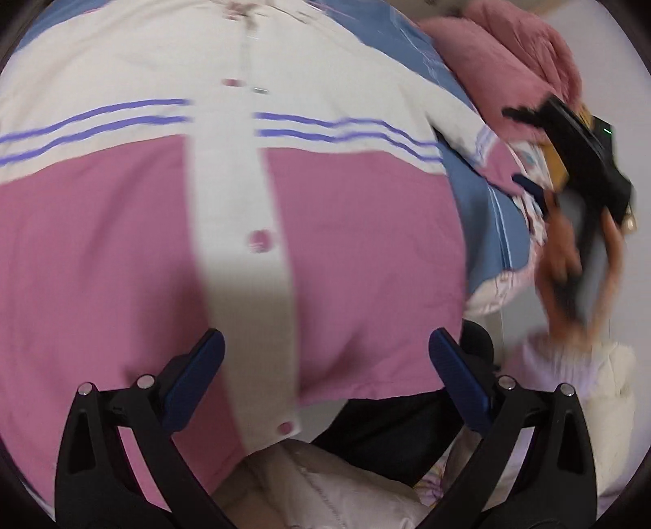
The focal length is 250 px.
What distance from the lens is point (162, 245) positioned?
127mm

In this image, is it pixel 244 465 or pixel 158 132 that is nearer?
pixel 158 132

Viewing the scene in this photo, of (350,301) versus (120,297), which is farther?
(350,301)

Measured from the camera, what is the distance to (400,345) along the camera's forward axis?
0.218 metres

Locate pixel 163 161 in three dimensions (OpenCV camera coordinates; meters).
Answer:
(-0.109, -0.068, 0.135)

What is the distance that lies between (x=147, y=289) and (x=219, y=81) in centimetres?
19.4

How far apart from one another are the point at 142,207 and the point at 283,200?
9.8 cm

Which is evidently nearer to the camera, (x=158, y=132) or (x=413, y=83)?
(x=158, y=132)

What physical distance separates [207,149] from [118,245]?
91 mm

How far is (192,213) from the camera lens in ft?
0.457

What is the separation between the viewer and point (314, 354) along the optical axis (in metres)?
0.175

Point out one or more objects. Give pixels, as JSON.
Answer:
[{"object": "rolled pink blanket", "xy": [501, 61]}]

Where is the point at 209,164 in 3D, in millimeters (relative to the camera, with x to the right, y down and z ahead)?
(-79, -67, 152)

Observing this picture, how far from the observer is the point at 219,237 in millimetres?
145

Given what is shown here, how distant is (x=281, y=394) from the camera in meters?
0.166

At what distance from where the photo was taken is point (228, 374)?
13.9 centimetres

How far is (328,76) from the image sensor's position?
0.235 metres

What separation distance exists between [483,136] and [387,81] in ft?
0.894
